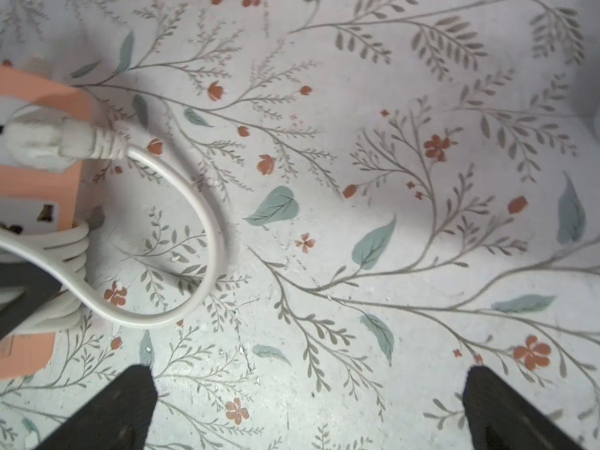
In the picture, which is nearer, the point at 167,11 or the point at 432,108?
the point at 432,108

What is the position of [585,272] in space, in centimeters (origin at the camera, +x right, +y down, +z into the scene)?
(14.1, 2.1, 15.9)

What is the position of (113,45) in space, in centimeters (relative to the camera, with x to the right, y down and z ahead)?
(-13.0, -11.8, 22.4)

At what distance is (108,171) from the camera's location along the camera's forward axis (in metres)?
0.226

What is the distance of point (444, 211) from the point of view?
174 mm

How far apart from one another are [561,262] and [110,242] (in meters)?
0.267

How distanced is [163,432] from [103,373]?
56 mm

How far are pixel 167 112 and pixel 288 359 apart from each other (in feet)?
0.541

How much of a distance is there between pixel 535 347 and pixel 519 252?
4.5 centimetres

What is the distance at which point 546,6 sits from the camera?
15.8 cm

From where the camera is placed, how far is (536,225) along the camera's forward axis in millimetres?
163

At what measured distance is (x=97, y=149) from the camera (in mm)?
193

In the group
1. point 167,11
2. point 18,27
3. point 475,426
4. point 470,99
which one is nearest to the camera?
point 475,426

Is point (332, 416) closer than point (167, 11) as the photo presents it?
Yes

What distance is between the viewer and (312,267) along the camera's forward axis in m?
0.193

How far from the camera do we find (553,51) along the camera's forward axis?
15.8cm

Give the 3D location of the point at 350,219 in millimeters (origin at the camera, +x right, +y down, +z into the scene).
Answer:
(29, -4, 186)

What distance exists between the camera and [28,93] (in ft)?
0.610

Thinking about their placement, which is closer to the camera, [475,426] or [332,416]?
[475,426]

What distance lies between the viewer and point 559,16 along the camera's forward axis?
15.7 cm

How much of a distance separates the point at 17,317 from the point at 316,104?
0.194 metres

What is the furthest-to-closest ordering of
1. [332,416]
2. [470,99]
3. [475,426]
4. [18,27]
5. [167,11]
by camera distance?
[18,27] > [167,11] > [332,416] > [470,99] > [475,426]

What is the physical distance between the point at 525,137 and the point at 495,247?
55 millimetres
